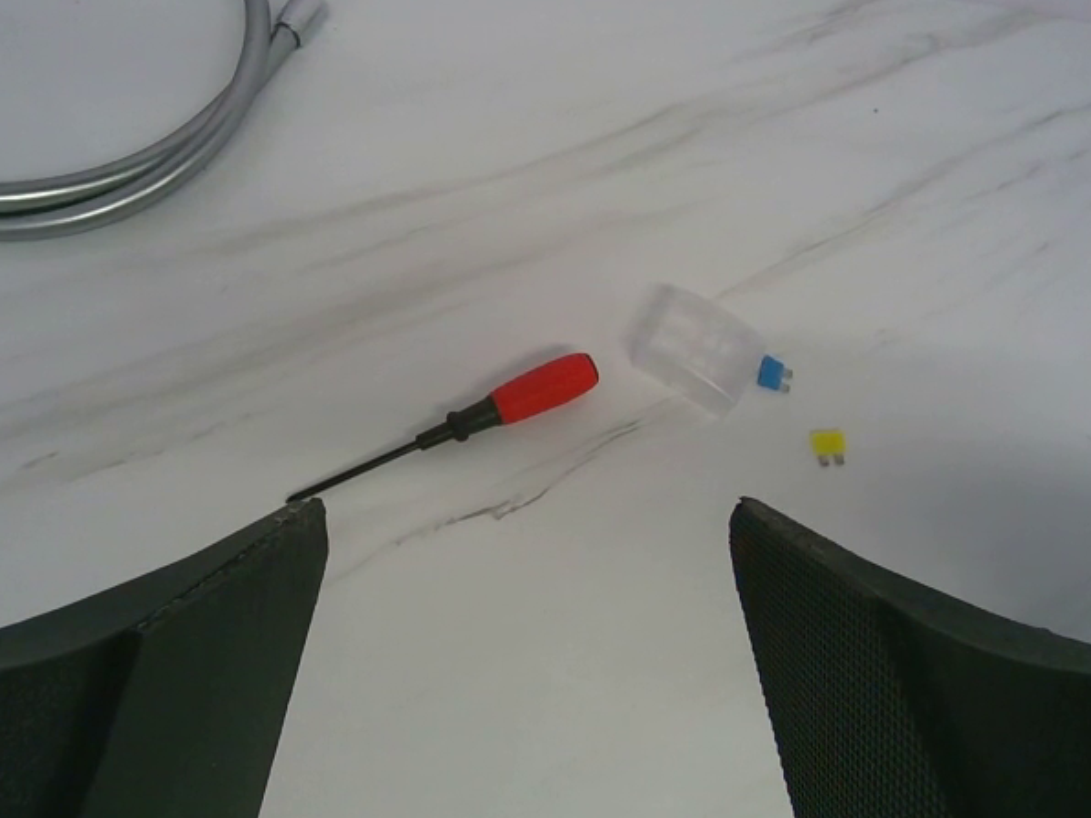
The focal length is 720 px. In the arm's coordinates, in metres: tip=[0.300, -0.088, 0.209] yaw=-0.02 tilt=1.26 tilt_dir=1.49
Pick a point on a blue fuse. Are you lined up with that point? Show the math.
Blue fuse: pixel (773, 377)
Spot straight below the gripper: (433, 618)
Gap right in the picture ≈ 0.186 m
Gap up in the picture ≈ 0.138 m
Picture right, in the arm's axes = (cos(yaw), sin(yaw)) = (cos(-0.02), sin(-0.02)) = (1.000, -0.020)
Picture up, in the arm's axes = (-sin(yaw), cos(yaw)) = (0.020, 1.000)
Move = gap right * picture right + gap up * picture up = 0.186 * (1.000, -0.020) + 0.138 * (0.020, 1.000) = (0.189, 0.134) m
Goal = tip + move = (0.300, -0.088) + (0.189, 0.134) = (0.489, 0.046) m
Distance to move = sqrt(0.189^2 + 0.134^2) = 0.232 m
Lined up (within 0.02 m)? 0.232 >= 0.02, so no
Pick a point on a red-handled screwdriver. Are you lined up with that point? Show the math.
Red-handled screwdriver: pixel (566, 377)
Spot straight below the gripper: (433, 618)
Gap right in the picture ≈ 0.060 m
Gap up in the picture ≈ 0.118 m
Picture right, in the arm's axes = (cos(yaw), sin(yaw)) = (cos(-0.02), sin(-0.02)) = (1.000, -0.020)
Picture up, in the arm's axes = (-sin(yaw), cos(yaw)) = (0.020, 1.000)
Move = gap right * picture right + gap up * picture up = 0.060 * (1.000, -0.020) + 0.118 * (0.020, 1.000) = (0.062, 0.117) m
Goal = tip + move = (0.300, -0.088) + (0.062, 0.117) = (0.362, 0.029) m
Distance to move = sqrt(0.062^2 + 0.117^2) = 0.132 m
Lined up (within 0.02 m)? 0.132 >= 0.02, so no
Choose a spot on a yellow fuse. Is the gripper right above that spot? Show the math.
Yellow fuse: pixel (826, 438)
Spot straight below the gripper: (433, 618)
Gap right in the picture ≈ 0.215 m
Gap up in the picture ≈ 0.103 m
Picture right, in the arm's axes = (cos(yaw), sin(yaw)) = (cos(-0.02), sin(-0.02)) = (1.000, -0.020)
Picture up, in the arm's axes = (-sin(yaw), cos(yaw)) = (0.020, 1.000)
Move = gap right * picture right + gap up * picture up = 0.215 * (1.000, -0.020) + 0.103 * (0.020, 1.000) = (0.217, 0.099) m
Goal = tip + move = (0.300, -0.088) + (0.217, 0.099) = (0.517, 0.011) m
Distance to move = sqrt(0.217^2 + 0.099^2) = 0.239 m
Lined up (within 0.02 m)? 0.239 >= 0.02, so no
